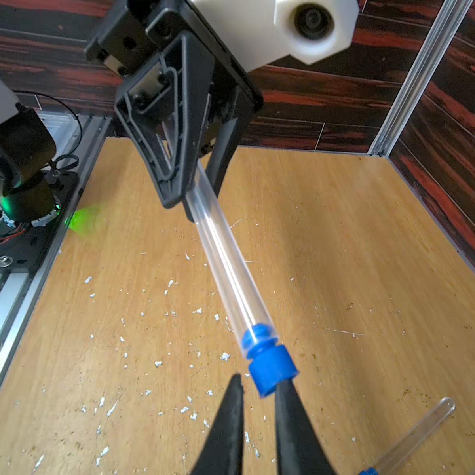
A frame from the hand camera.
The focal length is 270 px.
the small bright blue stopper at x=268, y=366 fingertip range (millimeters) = 10
